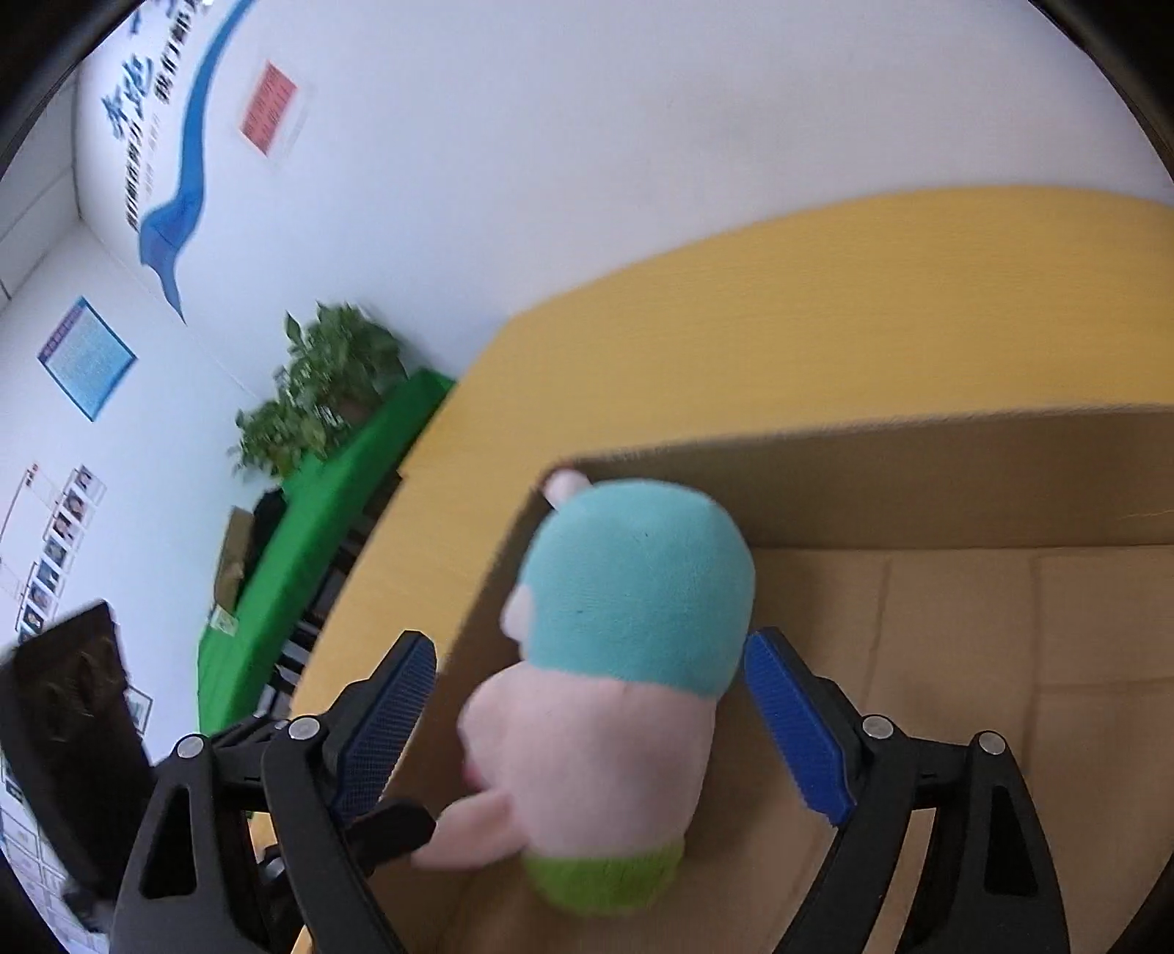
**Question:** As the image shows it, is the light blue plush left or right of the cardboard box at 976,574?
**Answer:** Left

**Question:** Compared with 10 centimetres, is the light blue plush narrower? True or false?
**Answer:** True

